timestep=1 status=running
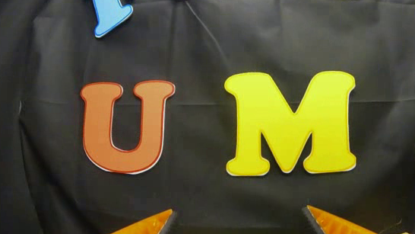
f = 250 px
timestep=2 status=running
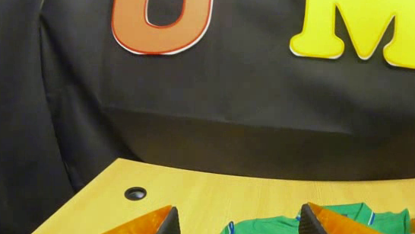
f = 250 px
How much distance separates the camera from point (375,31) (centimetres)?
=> The depth is 36.6 cm.
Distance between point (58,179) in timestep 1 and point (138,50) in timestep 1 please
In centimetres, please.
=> Somewhere around 52.1 cm.
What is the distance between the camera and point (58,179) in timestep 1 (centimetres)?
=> Close to 64.0 cm.
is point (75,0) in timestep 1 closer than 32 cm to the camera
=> No.
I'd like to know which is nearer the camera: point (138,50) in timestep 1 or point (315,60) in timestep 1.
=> Point (315,60) in timestep 1 is nearer the lens.
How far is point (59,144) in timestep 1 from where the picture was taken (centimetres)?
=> Point (59,144) in timestep 1 sits about 64.7 cm away.
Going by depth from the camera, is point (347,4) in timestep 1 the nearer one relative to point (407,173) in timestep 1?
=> No.
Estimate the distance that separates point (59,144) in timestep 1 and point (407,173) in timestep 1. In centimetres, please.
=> I get 101.2 cm.
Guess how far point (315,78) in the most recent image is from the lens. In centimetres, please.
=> Estimated at 43.9 cm.
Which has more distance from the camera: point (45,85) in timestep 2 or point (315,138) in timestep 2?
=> It would be point (45,85) in timestep 2.
